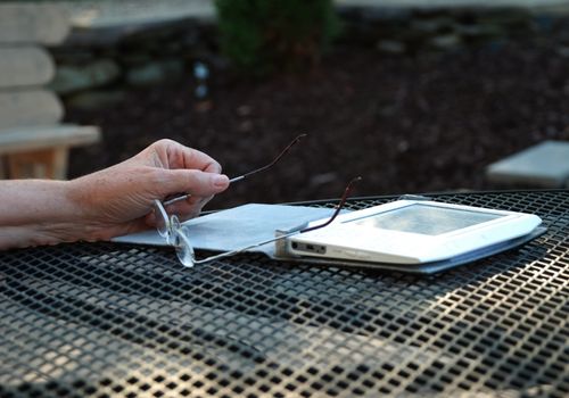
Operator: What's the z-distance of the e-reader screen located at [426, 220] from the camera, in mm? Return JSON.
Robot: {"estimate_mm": 988}
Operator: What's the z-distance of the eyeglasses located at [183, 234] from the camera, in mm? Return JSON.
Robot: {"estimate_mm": 989}
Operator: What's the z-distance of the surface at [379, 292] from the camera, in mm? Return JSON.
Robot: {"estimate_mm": 905}
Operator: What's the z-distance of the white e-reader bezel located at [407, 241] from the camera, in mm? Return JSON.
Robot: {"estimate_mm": 937}
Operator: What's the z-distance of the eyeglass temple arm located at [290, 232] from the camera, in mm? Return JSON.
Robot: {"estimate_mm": 967}
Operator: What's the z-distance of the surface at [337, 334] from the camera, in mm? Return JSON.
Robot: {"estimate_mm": 845}
